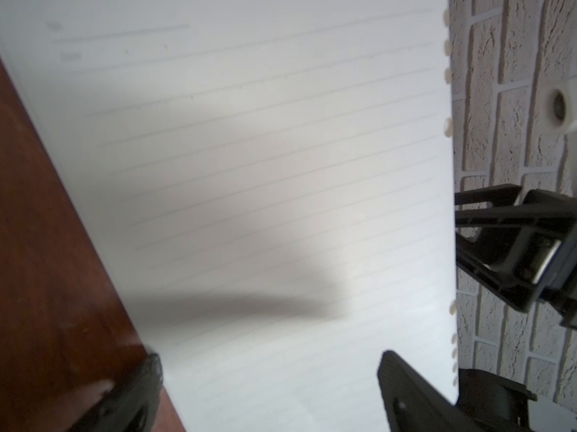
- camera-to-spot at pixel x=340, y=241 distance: 4 in
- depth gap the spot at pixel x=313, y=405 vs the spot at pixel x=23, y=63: 3 in
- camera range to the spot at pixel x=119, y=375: 3 in
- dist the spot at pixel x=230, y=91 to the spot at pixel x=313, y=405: 6 in
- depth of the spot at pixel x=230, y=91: 3 in
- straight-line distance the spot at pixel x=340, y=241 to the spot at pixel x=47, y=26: 4 in
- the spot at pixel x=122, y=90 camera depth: 3 in
